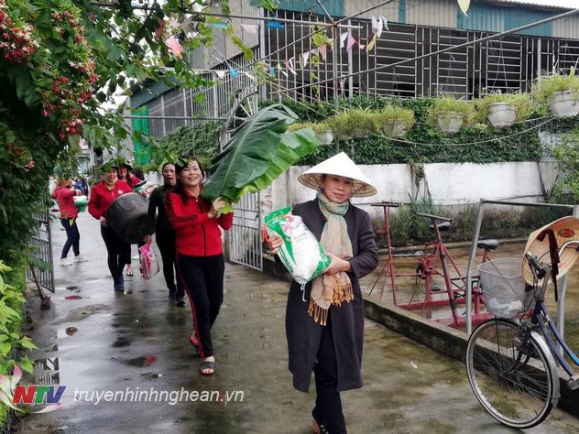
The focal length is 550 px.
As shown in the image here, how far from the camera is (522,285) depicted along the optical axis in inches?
137

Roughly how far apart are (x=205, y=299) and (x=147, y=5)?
235 cm

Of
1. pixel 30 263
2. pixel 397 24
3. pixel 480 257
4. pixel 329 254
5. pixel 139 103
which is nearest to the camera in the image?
pixel 329 254

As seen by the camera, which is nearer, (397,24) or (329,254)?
(329,254)

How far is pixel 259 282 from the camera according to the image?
809cm

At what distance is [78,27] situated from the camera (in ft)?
8.08

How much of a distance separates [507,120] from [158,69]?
4.80m

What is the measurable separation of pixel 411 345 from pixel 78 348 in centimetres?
320

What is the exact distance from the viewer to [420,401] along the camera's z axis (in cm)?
398

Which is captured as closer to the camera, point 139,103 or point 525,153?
point 525,153

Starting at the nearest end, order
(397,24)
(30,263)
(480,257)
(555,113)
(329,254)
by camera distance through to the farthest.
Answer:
(329,254), (30,263), (555,113), (480,257), (397,24)

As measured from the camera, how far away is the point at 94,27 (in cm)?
320

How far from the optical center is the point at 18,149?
7.82 ft

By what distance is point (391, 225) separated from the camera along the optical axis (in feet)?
37.2

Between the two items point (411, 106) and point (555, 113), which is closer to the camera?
point (555, 113)

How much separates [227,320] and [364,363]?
198cm

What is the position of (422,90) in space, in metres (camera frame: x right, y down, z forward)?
(3.08, -2.93, 12.64)

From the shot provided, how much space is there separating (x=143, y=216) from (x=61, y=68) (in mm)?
4139

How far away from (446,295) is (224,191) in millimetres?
4573

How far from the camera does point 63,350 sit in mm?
5283

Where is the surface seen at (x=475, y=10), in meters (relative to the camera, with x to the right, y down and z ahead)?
(4.39, -4.89, 12.91)

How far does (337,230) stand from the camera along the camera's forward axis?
3.32 meters

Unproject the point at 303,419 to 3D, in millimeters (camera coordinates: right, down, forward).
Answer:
(97, 1387, 3751)
